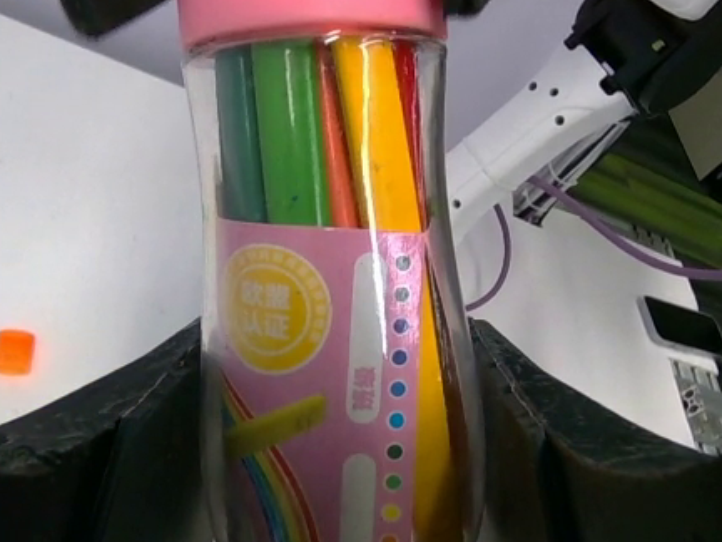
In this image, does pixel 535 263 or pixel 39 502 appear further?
pixel 535 263

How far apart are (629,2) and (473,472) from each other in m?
0.436

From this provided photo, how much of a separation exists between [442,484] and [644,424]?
760 mm

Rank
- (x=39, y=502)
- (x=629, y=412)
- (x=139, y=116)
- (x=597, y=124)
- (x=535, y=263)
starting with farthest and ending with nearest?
(x=535, y=263) > (x=629, y=412) > (x=139, y=116) > (x=597, y=124) > (x=39, y=502)

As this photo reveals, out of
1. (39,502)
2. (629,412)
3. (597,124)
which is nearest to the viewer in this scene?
(39,502)

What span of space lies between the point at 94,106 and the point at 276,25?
66.6cm

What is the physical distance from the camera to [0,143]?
60.4 centimetres

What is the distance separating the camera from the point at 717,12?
1.324 feet

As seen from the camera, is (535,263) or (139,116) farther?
(535,263)

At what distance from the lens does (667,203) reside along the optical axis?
114.18 inches

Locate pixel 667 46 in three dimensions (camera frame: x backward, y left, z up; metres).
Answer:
(-0.429, -0.206, 0.151)

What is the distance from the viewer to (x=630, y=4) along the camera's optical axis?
0.443 m

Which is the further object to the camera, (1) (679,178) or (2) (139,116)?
(1) (679,178)

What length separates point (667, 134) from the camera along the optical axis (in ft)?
11.000

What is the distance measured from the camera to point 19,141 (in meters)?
0.614

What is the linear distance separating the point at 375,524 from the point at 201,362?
40mm

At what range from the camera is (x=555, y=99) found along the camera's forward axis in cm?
47.5

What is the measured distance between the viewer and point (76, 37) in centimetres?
76.4

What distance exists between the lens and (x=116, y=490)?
3.23 inches

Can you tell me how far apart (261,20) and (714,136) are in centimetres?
352.1

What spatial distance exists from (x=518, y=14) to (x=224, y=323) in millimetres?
712

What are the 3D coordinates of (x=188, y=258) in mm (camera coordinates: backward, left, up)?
(-622, 163, 12)

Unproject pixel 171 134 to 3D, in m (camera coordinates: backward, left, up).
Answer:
(-0.706, 0.204, 0.146)
